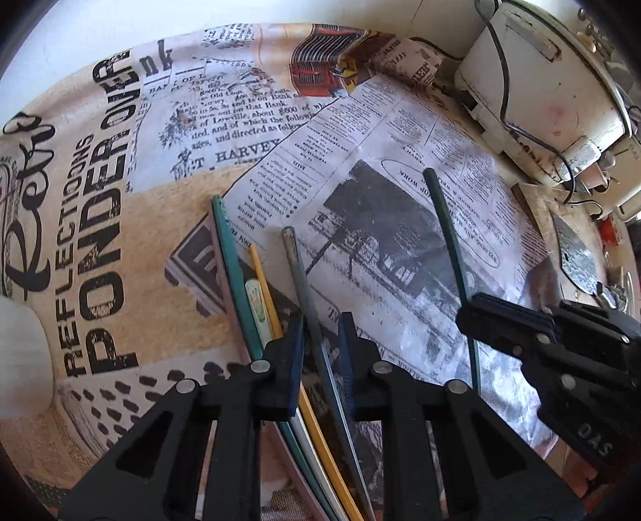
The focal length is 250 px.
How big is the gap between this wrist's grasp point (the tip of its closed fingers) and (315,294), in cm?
1.6

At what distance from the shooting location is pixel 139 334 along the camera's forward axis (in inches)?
4.11

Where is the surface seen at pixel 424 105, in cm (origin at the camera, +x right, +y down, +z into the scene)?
(12.2, -18.1, 23.3)

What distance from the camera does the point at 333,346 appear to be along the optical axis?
0.126 m

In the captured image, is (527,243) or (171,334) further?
(527,243)

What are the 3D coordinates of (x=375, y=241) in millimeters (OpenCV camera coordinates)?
(34, -11, 151)

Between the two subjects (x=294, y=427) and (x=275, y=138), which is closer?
(x=294, y=427)

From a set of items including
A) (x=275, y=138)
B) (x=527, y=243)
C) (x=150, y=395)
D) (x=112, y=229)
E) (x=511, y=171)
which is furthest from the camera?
(x=511, y=171)

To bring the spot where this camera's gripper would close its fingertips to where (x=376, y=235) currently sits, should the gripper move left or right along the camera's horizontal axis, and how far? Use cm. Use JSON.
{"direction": "right", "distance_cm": 3.5}

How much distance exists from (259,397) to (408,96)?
0.311 metres

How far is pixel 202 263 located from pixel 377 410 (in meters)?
0.113

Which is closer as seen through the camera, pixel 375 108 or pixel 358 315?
pixel 358 315

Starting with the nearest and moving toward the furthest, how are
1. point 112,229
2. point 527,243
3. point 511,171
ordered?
point 112,229 < point 527,243 < point 511,171

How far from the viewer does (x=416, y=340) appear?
13.7 centimetres

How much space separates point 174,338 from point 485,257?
0.229 m

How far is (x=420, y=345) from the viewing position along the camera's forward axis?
137mm

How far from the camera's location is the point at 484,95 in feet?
0.668

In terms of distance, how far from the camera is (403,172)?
180 millimetres

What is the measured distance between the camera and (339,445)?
10.8cm

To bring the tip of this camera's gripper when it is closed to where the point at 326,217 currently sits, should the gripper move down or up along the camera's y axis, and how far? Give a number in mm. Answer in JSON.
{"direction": "up", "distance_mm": 60}

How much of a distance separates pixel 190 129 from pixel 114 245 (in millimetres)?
103

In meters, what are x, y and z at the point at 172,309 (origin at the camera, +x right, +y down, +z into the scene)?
(-0.081, 0.028, 0.114)

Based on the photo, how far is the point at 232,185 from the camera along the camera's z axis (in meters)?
0.144

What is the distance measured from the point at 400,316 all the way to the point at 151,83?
0.313 m

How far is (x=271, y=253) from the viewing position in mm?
136

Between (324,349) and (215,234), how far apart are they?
0.089m

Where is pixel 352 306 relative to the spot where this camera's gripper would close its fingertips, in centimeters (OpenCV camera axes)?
(1.8, -0.8, 0.4)
